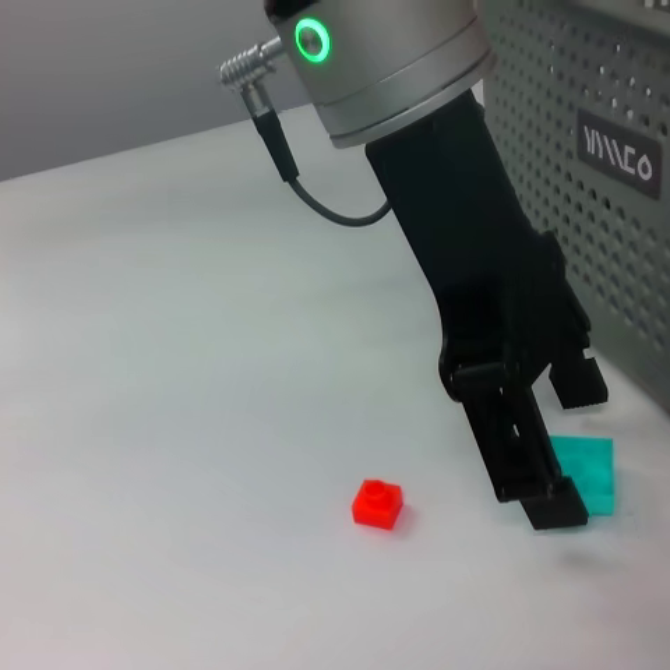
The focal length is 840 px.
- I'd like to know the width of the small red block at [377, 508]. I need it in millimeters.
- roughly 18 millimeters
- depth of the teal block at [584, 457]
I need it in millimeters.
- roughly 326 millimeters
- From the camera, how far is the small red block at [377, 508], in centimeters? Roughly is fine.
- roughly 33 centimeters
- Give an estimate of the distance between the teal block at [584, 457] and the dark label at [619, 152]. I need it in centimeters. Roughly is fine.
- roughly 12 centimeters
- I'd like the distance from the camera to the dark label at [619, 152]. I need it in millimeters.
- roughly 321 millimeters
